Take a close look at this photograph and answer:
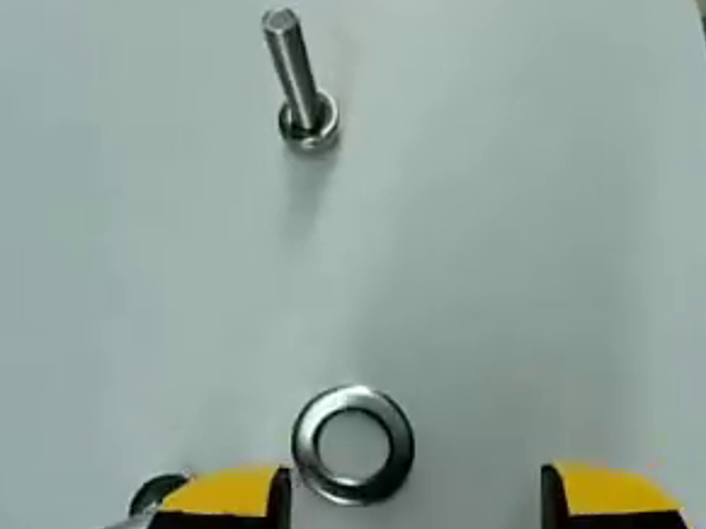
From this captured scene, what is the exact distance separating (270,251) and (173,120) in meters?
0.069

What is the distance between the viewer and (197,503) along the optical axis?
0.307 ft

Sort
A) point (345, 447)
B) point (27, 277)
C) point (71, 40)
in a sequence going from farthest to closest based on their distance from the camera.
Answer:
point (71, 40) → point (27, 277) → point (345, 447)

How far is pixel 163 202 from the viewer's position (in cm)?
18.0

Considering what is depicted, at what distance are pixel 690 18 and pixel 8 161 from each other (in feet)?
1.062

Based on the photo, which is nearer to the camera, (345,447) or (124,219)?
(345,447)

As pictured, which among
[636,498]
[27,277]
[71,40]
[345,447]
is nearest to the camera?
[636,498]

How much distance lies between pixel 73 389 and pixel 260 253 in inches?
3.48

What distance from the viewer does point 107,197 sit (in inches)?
7.18

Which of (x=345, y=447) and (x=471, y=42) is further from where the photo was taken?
(x=471, y=42)

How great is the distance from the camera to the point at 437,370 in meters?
0.159

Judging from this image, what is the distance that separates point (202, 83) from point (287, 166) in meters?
0.054

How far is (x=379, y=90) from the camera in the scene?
18.3cm

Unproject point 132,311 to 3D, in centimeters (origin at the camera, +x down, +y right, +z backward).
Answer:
(1.7, -7.9, -17.1)

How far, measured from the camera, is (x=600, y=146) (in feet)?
0.565

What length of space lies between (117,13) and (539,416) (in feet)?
0.813

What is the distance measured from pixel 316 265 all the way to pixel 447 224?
4.6 cm

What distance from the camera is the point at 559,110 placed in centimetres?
17.7

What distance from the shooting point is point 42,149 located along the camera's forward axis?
0.192 metres

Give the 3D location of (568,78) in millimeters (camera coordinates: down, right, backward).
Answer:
(-73, 84, -179)

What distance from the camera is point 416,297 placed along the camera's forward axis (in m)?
0.165

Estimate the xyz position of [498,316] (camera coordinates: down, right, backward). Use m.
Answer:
(0.017, 0.047, -0.161)

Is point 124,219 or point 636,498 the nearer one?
point 636,498
